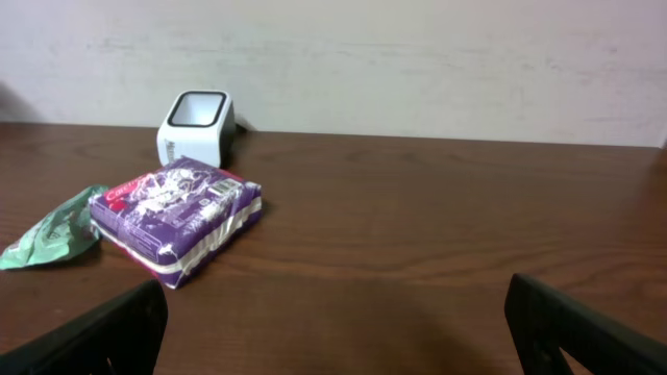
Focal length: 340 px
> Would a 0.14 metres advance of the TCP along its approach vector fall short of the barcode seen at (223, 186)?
Yes.
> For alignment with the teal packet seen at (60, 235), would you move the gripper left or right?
Left.
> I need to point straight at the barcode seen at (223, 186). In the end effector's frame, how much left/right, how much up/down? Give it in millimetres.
110 millimetres left; 72 millimetres down.
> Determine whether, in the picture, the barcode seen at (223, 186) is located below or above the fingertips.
Above.
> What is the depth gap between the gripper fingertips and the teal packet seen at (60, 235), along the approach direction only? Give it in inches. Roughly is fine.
7 inches.
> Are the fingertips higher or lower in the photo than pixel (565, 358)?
Higher.
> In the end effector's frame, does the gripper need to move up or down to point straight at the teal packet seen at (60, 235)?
Down.
